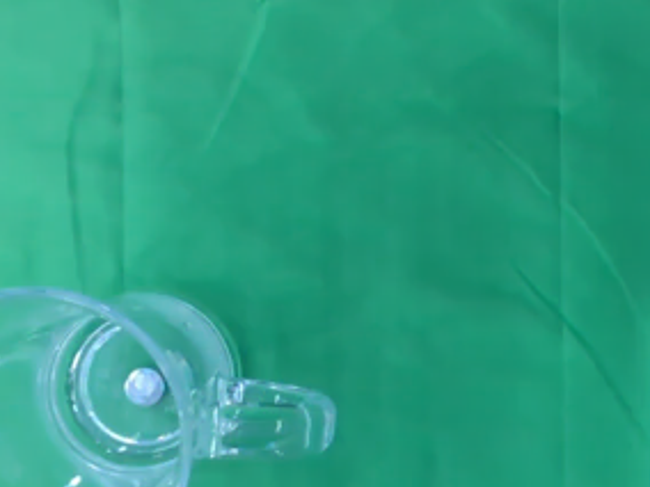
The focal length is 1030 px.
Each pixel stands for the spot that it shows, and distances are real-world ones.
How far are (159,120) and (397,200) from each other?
4.03 inches

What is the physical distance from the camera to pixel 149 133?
1.416ft

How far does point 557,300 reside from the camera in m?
0.417

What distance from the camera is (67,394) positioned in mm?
436

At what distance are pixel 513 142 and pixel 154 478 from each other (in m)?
0.200

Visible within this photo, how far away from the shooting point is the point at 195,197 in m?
0.430

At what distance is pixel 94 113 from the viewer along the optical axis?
1.421 ft

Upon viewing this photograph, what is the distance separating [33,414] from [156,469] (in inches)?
2.16

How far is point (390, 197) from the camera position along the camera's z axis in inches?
16.64

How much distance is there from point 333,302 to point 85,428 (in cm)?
11.2

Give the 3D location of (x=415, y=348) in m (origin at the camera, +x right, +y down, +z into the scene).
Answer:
(0.037, 0.043, 0.422)

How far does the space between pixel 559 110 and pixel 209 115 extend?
143 mm

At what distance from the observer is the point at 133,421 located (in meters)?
0.433

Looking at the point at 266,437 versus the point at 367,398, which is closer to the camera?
the point at 266,437

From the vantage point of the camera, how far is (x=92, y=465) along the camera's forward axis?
1.425ft

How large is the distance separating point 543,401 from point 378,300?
7.9 centimetres

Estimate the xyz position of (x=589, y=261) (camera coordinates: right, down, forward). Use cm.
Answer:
(10.8, 0.8, 41.5)

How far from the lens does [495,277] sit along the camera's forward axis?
16.49 inches

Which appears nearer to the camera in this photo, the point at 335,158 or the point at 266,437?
the point at 266,437

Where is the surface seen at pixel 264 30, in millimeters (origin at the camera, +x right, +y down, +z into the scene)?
(-24, -87, 426)
